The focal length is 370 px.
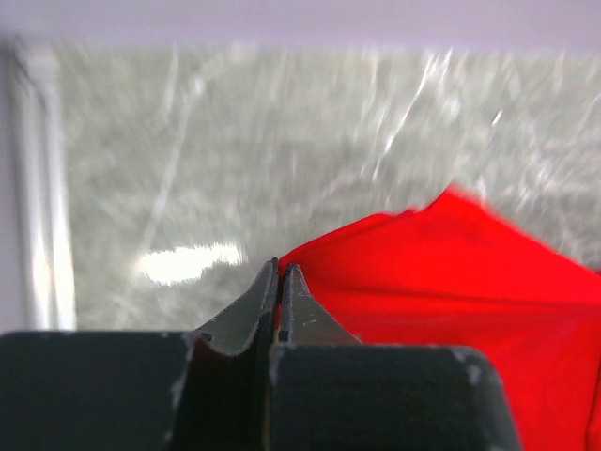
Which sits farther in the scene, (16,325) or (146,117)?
(146,117)

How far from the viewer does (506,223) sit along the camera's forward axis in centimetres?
44.9

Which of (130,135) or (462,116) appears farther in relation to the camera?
(462,116)

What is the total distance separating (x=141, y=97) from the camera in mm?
382

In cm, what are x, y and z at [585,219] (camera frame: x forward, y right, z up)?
(48.8, 38.5, 1.1)

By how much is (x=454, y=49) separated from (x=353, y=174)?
224mm

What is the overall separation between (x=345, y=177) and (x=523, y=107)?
27.7 centimetres

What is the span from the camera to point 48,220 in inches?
13.91

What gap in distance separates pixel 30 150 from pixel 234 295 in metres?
0.247

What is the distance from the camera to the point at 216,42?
40.3 centimetres

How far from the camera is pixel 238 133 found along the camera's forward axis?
400mm

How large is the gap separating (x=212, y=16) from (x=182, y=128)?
0.372 feet

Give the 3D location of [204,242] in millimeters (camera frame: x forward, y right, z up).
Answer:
(378, -98, -15)

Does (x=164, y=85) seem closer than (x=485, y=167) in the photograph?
Yes

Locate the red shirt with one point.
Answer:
(451, 292)

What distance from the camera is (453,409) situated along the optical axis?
30 mm

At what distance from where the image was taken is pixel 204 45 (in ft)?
1.318

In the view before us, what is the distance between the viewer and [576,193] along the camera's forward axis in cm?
49.0
